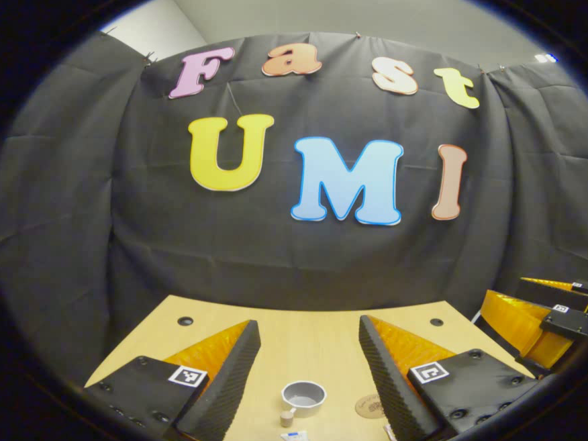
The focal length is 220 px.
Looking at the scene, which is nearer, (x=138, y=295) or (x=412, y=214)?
(x=412, y=214)

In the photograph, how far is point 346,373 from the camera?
0.41 m

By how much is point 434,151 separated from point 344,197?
422mm

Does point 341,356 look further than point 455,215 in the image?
No

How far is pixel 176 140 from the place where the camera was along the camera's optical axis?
702mm

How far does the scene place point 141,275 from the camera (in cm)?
80.3

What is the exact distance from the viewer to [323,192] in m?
0.71

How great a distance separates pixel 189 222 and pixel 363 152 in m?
0.70

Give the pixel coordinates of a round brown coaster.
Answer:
[367,405]

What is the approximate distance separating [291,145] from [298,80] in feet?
1.02

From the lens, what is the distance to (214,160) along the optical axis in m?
0.71

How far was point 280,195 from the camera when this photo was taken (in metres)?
0.72

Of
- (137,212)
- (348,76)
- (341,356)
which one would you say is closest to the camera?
(341,356)

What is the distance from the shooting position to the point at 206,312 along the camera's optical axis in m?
0.65

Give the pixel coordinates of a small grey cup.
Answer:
(303,397)

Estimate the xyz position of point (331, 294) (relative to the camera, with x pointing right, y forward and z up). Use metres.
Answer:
(0.141, 0.771, -0.326)

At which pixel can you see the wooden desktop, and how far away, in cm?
[308, 350], 51.5 cm

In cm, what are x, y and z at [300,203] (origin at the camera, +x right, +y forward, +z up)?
(2.1, 71.7, 6.7)

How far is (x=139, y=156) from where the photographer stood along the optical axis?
0.71 m

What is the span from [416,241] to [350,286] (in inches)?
12.81
